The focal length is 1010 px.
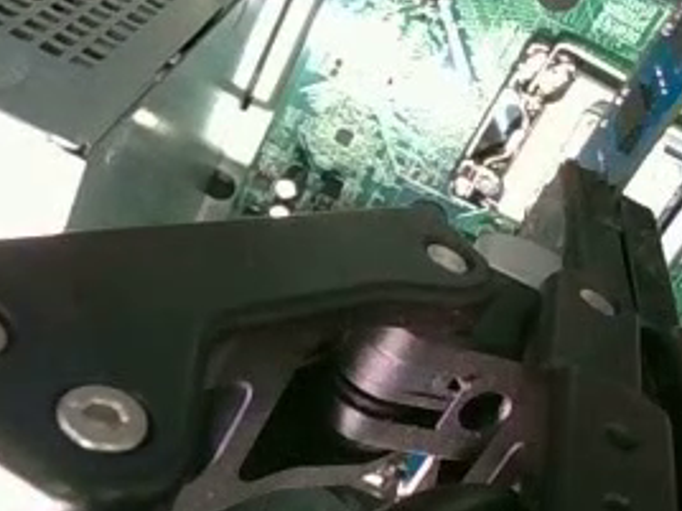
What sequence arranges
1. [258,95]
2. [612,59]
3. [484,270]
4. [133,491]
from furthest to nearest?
[258,95]
[612,59]
[484,270]
[133,491]

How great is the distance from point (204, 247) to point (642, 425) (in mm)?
45

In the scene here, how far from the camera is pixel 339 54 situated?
27.0 cm

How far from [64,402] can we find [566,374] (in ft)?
0.154

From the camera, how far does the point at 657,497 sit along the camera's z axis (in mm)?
83

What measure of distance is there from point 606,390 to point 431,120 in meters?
0.183

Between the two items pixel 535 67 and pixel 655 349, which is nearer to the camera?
pixel 655 349

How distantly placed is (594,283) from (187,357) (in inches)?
2.35

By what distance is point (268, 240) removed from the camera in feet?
0.340

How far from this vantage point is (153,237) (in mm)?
97

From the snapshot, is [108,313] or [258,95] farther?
[258,95]

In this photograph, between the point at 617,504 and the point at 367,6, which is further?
the point at 367,6

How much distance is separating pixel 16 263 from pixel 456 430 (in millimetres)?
50

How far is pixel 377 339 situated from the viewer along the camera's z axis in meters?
0.107

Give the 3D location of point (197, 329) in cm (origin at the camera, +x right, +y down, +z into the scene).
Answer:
(-1.2, 0.6, 8.7)

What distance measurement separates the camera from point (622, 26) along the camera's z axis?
0.819 feet

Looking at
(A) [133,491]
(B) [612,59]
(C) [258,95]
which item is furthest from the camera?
(C) [258,95]

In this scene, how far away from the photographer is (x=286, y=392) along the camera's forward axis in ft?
0.364

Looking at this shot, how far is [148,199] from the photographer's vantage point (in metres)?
0.203

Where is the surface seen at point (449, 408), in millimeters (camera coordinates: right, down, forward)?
(12, 17, 111)

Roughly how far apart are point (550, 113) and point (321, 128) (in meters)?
0.063

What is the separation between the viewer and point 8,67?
0.459 feet

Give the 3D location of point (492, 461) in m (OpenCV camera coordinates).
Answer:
(0.015, 0.021, 0.102)
